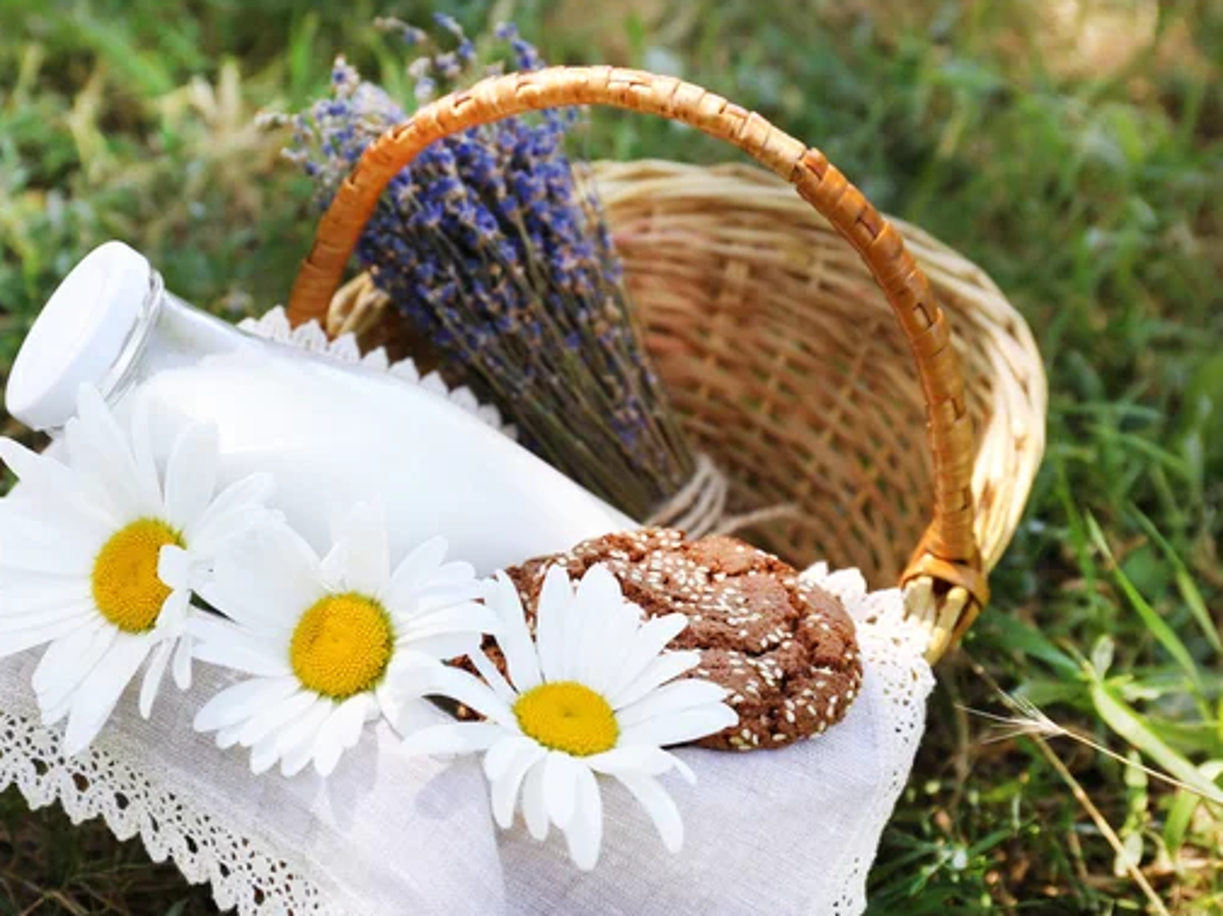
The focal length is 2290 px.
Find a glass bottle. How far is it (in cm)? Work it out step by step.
Position in the image: (299, 418)
Edges: (37, 321), (623, 529)
Size in the image = sqrt((623 - 37)^2 + (529 - 321)^2) = 622 px
True size: about 16.5 cm
Depth = focal length * true size / size in the image = 2290 * 16.5 / 622 = 60.7 cm
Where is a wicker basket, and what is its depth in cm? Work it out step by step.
Position in the image: (785, 338)
Edges: (429, 105), (1025, 497)
Size in the image = sqrt((1025 - 429)^2 + (497 - 105)^2) = 713 px
True size: about 23.3 cm
Depth = focal length * true size / size in the image = 2290 * 23.3 / 713 = 74.8 cm
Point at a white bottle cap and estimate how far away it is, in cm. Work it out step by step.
Position in the image: (78, 335)
Edges: (23, 422), (134, 250)
Size in the image = sqrt((134 - 23)^2 + (422 - 250)^2) = 205 px
True size: about 5.3 cm
Depth = focal length * true size / size in the image = 2290 * 5.3 / 205 = 59.2 cm
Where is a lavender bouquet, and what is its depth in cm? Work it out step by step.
Position in the image: (509, 270)
Edges: (379, 23), (659, 507)
Size in the image = sqrt((659 - 379)^2 + (507 - 23)^2) = 559 px
True size: about 17.2 cm
Depth = focal length * true size / size in the image = 2290 * 17.2 / 559 = 70.5 cm
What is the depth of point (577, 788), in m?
0.53
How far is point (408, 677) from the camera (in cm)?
55.3
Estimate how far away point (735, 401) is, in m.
0.78
